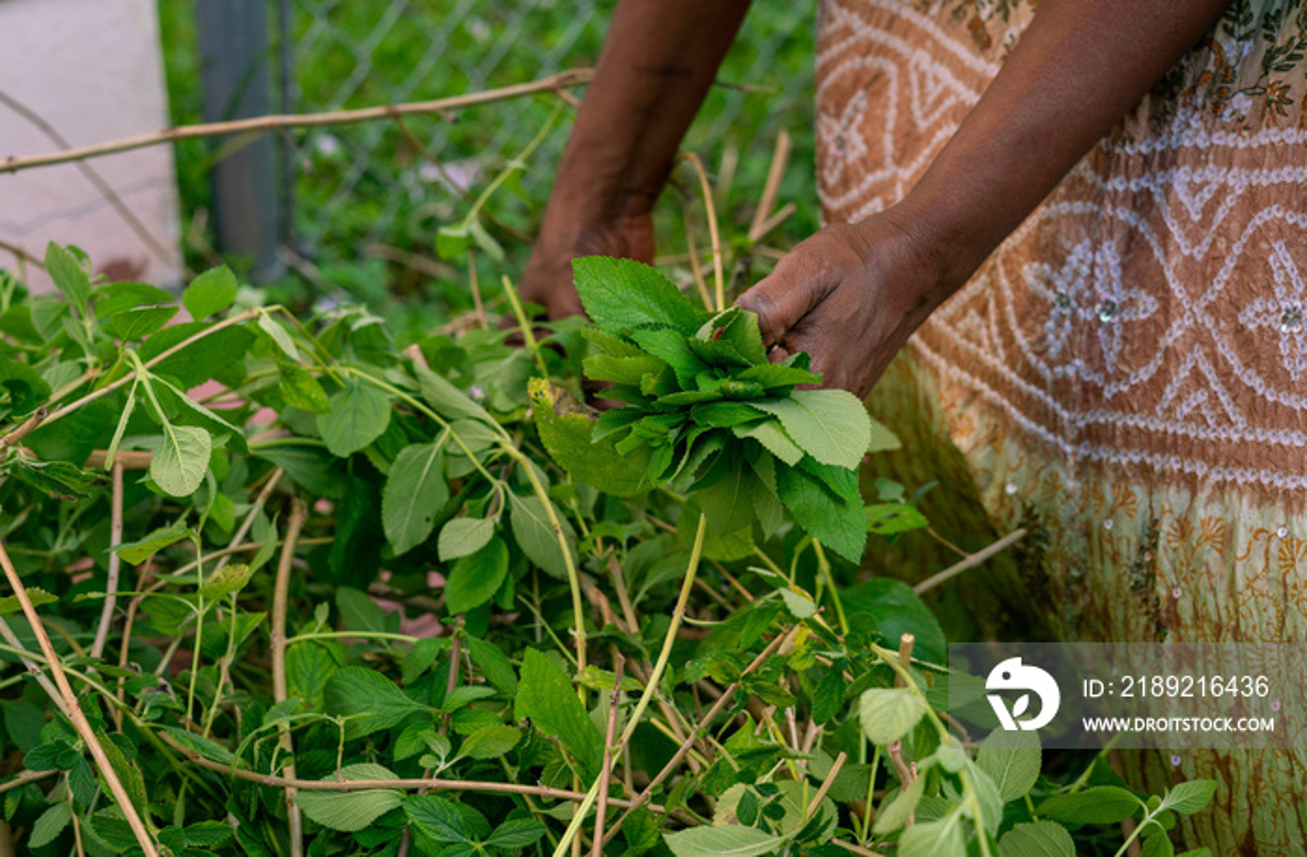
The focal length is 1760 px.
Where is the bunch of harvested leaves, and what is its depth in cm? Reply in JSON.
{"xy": [708, 413], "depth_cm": 93.2}
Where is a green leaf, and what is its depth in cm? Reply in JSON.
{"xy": [632, 295], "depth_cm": 97.1}
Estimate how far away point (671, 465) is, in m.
0.971
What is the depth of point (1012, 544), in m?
1.317
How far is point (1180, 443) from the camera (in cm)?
117.0
